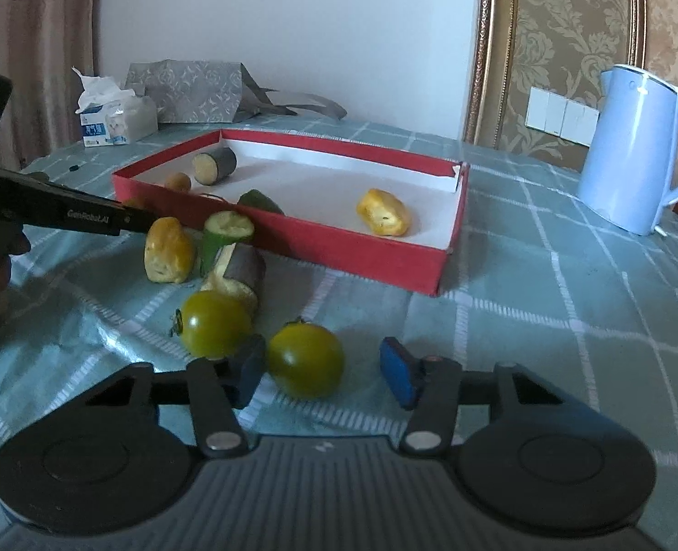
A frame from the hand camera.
the tissue pack at [114, 119] depth from viewpoint - 44.9 centimetres
deeper of the green wedge at [260, 201] and the point at [351, 501] - the green wedge at [260, 201]
the paper bag at [187, 89] distance from lens - 53.3 centimetres
the dark-skinned slice at [213, 165] depth value - 31.5 centimetres
camera-to-green tomato at [304, 359] distance - 13.5 centimetres
depth to the checked worktop at [538, 317] - 20.5 centimetres
